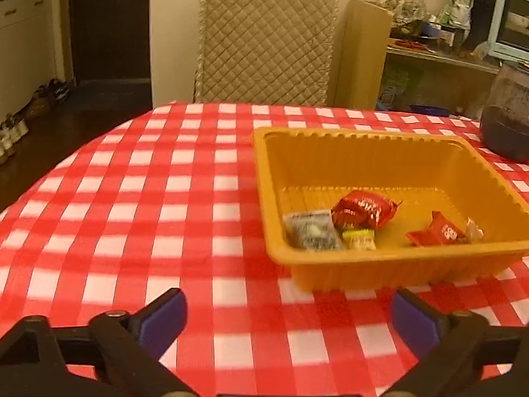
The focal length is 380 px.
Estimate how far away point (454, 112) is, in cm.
149.5
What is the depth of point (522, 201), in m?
0.35
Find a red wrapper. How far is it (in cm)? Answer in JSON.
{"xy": [365, 209], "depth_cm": 37.1}
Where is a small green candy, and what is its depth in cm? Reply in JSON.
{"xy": [360, 240], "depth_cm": 35.7}
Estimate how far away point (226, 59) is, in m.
1.11
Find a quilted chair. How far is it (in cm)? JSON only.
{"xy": [267, 40], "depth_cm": 111.0}
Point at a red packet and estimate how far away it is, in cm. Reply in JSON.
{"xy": [438, 233], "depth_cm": 35.7}
